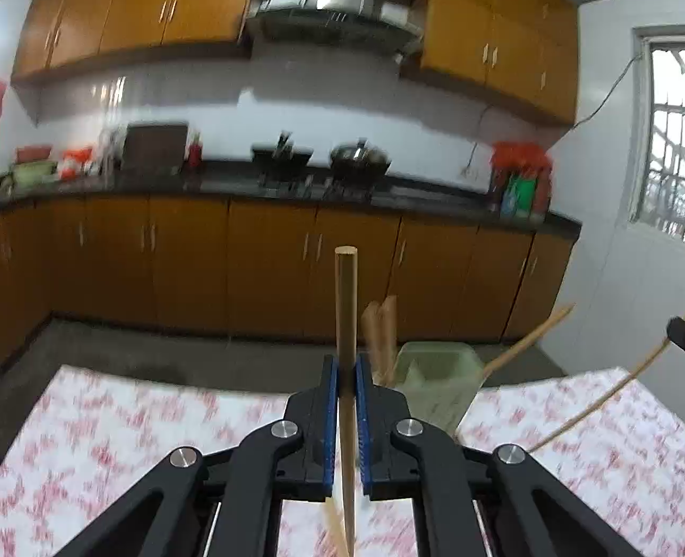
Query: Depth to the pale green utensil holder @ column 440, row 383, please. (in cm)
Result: 30.9 cm
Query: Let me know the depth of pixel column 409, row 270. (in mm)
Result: 1568 mm
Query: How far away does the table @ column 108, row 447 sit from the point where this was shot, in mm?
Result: 290 mm
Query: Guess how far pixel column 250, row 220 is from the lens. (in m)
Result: 1.362 m
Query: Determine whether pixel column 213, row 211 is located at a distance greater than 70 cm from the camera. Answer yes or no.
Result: yes
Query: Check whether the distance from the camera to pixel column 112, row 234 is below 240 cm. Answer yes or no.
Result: yes
